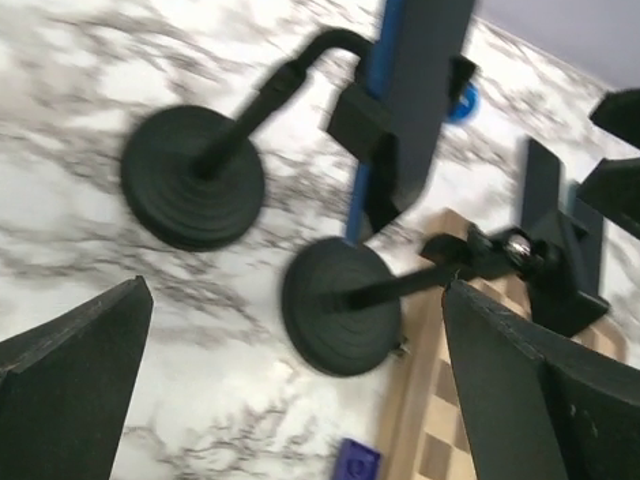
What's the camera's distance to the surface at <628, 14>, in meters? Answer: The depth is 0.708 meters.
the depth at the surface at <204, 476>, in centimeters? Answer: 34.0 centimeters or so.
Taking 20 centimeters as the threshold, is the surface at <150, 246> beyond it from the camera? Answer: Yes.
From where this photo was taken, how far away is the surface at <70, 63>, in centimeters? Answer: 37.0 centimeters or so.
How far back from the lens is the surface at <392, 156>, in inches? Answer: Depth: 9.0 inches.
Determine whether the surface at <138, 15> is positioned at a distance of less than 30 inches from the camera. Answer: Yes.
